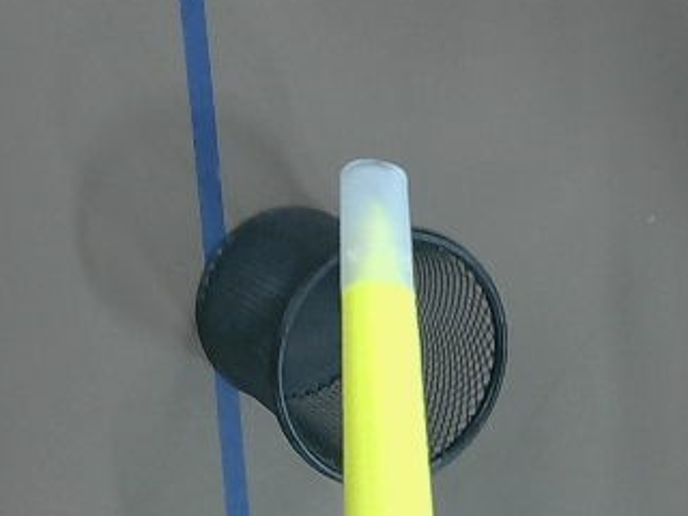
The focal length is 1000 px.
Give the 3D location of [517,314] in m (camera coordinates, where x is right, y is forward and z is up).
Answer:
(0.083, 0.483, -0.027)

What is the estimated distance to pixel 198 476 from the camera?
0.427m

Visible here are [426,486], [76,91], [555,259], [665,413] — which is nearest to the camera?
[426,486]

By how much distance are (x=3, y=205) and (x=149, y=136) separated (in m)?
0.062

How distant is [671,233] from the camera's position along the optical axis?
1.694 ft

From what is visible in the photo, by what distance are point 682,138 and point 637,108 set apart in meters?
0.034

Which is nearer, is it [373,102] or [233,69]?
[233,69]

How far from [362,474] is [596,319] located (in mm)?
355

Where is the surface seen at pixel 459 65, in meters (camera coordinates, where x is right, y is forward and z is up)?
(0.052, 0.449, 0.087)

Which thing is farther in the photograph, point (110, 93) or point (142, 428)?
point (142, 428)

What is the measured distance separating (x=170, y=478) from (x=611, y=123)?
26.7 cm

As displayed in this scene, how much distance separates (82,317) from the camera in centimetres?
39.5

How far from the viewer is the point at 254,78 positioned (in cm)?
40.9

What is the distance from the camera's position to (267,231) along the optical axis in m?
0.402

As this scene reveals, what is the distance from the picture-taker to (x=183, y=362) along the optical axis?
0.416 m

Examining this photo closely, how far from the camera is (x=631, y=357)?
20.38 inches

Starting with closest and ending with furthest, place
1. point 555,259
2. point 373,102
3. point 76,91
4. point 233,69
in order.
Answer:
point 76,91, point 233,69, point 373,102, point 555,259

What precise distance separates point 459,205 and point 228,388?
13.4 centimetres

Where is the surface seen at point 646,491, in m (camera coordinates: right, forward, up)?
(0.159, 0.535, -0.123)

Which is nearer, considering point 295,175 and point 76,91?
point 76,91

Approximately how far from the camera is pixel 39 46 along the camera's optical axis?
1.219 ft

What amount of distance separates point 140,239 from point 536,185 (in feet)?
0.628

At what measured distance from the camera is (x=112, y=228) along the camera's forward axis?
1.294 ft
